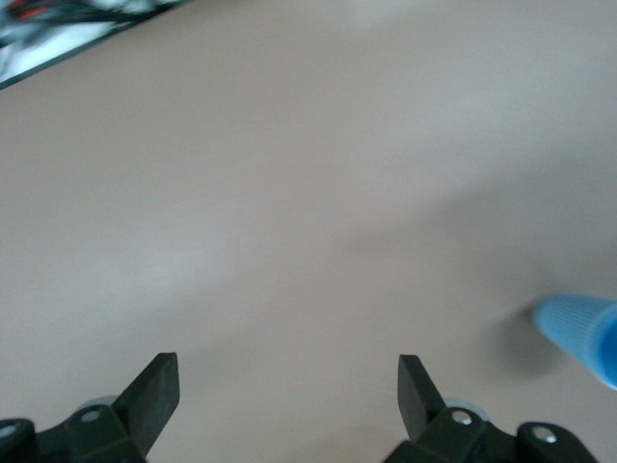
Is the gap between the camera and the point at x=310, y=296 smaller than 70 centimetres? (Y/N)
Y

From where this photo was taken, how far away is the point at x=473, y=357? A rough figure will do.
44 centimetres

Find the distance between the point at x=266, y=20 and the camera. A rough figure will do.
42 centimetres

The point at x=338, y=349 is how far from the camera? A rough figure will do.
44 centimetres

